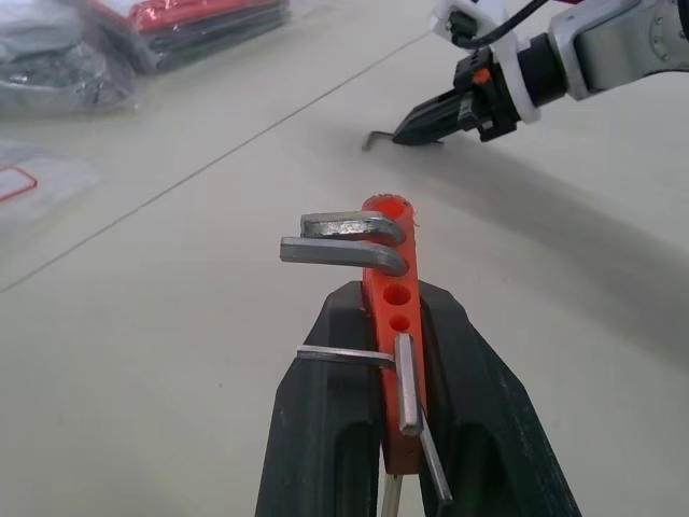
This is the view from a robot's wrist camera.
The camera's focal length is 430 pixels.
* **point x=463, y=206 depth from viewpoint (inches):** 12.8
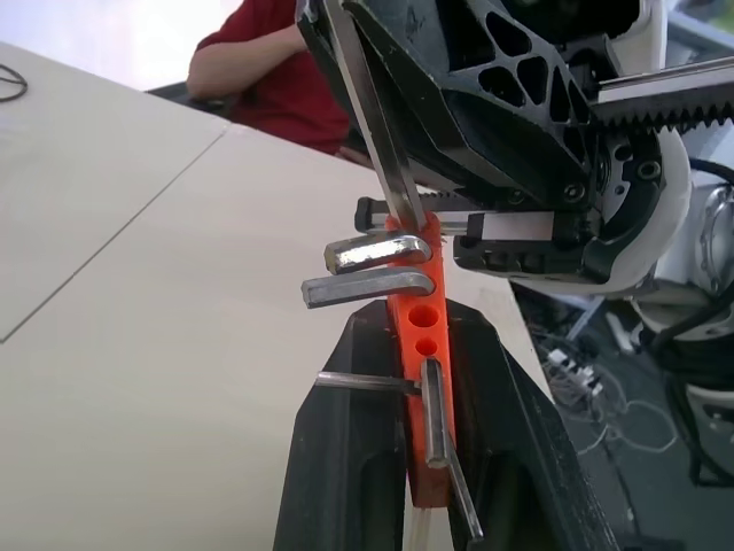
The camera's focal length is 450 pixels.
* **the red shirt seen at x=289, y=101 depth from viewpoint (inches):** 35.0
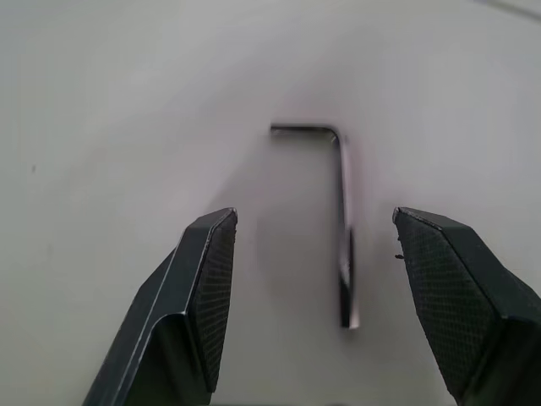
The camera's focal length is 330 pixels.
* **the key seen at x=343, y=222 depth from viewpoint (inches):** 4.2
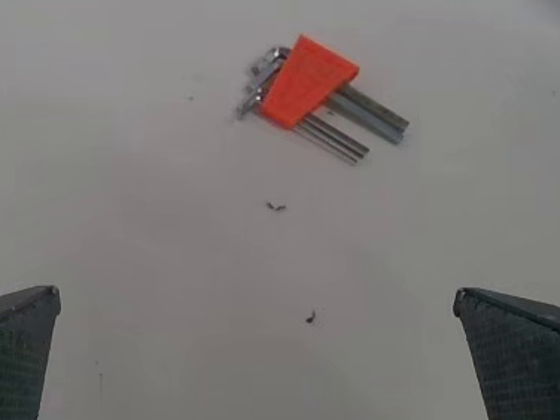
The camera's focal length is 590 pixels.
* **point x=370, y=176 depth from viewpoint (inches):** 9.1
